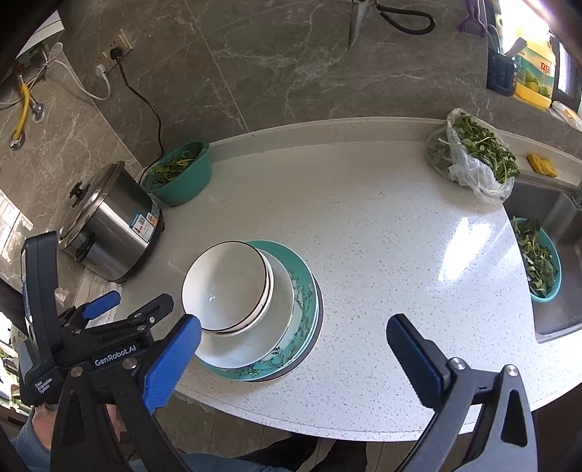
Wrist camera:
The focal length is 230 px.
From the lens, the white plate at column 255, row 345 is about 22.3 cm away.
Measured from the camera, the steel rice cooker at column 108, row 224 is 34.2 cm away.
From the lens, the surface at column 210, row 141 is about 56.8 cm away.
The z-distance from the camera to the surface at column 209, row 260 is 28.8 cm.
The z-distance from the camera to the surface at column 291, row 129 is 50.1 cm.
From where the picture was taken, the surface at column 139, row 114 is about 47.5 cm away.
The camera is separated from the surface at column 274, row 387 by 25.0 cm.
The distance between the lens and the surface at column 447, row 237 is 30.6 cm.
